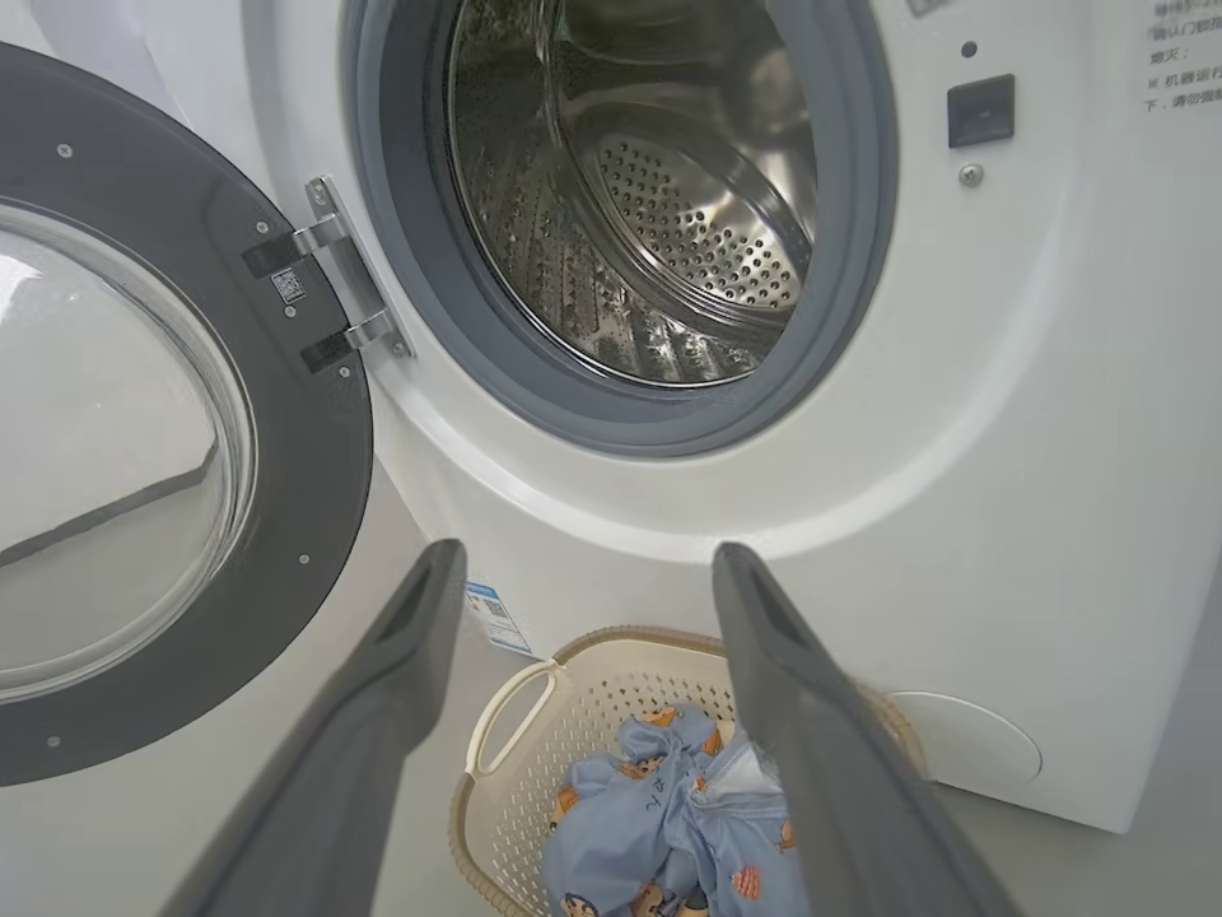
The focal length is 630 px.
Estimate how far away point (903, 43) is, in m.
0.22
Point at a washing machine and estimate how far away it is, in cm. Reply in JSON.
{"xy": [954, 275], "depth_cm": 25.8}
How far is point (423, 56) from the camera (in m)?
0.38
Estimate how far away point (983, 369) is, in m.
0.27
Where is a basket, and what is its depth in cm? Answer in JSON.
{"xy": [630, 670], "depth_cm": 52.1}
